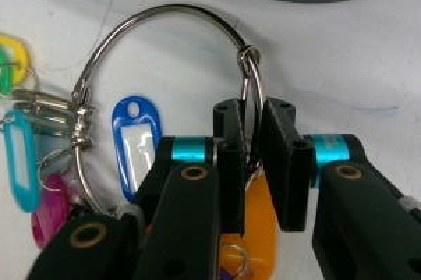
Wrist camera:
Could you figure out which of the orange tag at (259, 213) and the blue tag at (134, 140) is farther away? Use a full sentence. Of the orange tag at (259, 213) and the blue tag at (134, 140), the more remote from the camera is the blue tag.
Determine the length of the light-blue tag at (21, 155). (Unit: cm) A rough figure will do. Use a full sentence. In the real world, the longest dimension of the light-blue tag at (21, 155) is about 5 centimetres.
